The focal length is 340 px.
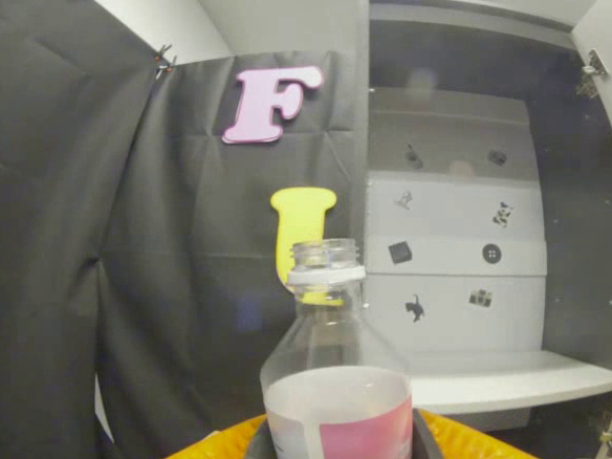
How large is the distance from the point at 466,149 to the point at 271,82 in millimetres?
736

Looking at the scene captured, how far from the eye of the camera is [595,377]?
0.276 metres

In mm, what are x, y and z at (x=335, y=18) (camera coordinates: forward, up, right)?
(2200, 1972, 178)

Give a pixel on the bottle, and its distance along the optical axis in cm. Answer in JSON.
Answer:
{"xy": [339, 411], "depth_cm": 9.4}

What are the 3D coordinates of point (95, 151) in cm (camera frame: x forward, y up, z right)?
(91.4, 29.8, -70.2)

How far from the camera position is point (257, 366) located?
0.804 m

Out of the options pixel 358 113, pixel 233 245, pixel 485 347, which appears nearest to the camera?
pixel 358 113

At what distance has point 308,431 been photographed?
0.094 metres

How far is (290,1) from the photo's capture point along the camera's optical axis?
2.041 meters

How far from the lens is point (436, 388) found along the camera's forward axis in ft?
1.164

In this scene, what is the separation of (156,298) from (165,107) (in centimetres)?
76.8

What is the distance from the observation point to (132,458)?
779 millimetres

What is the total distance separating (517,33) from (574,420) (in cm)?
75.0

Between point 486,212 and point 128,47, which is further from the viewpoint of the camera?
point 128,47

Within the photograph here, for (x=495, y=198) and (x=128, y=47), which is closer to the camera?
(x=495, y=198)

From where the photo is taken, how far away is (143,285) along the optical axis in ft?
2.944

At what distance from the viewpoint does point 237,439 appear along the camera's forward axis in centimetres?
10.5

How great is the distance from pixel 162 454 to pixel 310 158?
3.916ft
